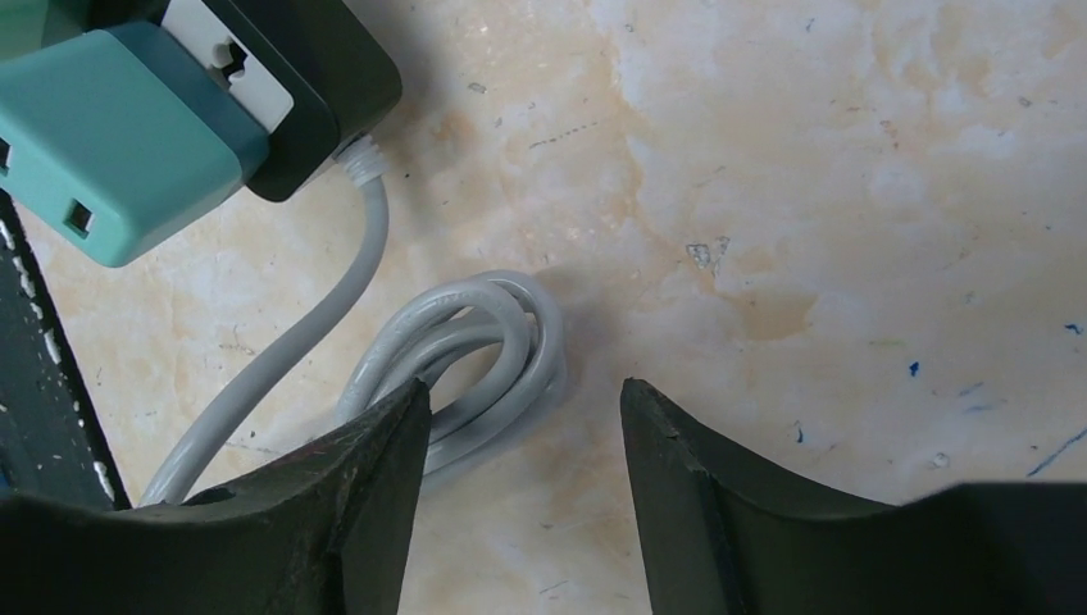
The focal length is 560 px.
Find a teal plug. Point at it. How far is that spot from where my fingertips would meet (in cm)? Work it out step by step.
Where the fingertips would meet: pixel (529, 387), depth ≈ 14.9 cm
Teal plug: pixel (133, 146), depth ≈ 11.9 cm
Forward = object depth − fingertip depth = 11.9 − 14.9 = -3.0 cm
Right of the fingertips ≈ -8.5 cm
Down from the fingertips ≈ -5.6 cm
Total distance = √(forward² + right² + down²) = √((-3.0)² + (-8.5)² + (-5.6)²) = 10.6 cm
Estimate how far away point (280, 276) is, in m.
0.20
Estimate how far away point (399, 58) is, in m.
0.18
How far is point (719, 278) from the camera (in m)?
0.16
